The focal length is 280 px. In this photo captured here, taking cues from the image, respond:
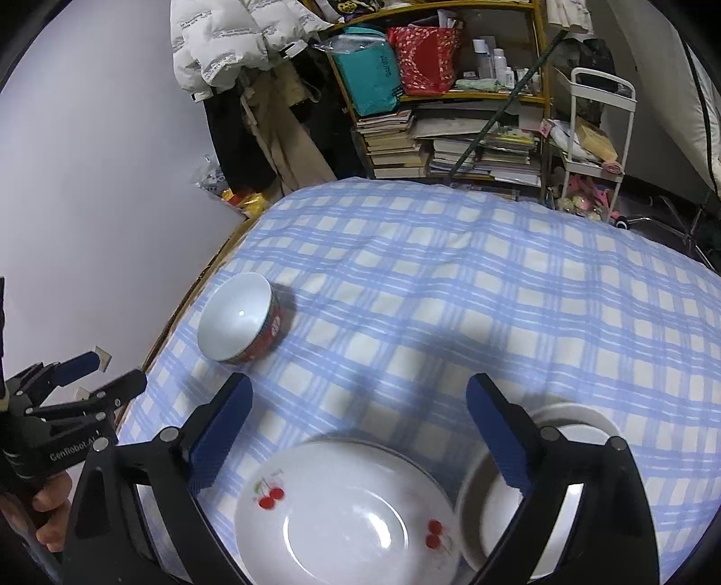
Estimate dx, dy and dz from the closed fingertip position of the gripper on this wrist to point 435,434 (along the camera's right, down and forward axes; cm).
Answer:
(6.2, 7.8, 8.0)

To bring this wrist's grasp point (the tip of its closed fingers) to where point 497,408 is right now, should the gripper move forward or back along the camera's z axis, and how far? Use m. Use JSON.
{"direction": "back", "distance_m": 0.051}

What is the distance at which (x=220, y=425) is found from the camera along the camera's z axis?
7.8 centimetres

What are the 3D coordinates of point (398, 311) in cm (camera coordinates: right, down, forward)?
(4.0, 1.3, 28.8)

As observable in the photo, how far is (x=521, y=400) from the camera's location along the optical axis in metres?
0.199

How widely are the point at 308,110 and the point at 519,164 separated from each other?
81.9cm

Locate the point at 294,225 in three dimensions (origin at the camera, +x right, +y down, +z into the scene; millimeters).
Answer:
(-106, -120, 435)

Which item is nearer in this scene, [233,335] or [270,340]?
[270,340]

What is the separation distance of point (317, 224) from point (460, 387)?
12.42 inches

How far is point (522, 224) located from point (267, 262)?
36.1 cm

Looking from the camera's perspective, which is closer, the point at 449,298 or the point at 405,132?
the point at 449,298

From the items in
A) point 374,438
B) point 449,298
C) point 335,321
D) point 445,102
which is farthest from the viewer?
point 445,102

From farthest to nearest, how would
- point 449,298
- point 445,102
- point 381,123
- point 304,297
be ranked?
point 381,123 > point 445,102 > point 304,297 > point 449,298

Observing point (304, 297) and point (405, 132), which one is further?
point (405, 132)

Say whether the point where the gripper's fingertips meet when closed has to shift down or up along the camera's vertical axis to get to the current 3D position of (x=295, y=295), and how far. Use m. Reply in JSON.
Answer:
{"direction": "up", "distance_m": 0.040}

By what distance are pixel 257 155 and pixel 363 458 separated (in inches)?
41.13

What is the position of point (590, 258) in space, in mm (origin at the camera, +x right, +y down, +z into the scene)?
(277, -47, 246)

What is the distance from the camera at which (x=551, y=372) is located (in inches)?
7.94

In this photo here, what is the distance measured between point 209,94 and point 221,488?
99.2 cm

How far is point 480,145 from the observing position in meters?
0.802

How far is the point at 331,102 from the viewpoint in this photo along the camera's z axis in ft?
2.914

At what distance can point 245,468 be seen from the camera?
0.235 meters

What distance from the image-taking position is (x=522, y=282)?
0.264 metres

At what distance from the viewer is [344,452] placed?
191 millimetres

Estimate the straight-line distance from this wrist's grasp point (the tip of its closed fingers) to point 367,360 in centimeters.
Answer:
13.9

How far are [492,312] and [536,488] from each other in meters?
0.229

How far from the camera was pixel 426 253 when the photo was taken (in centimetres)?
32.6
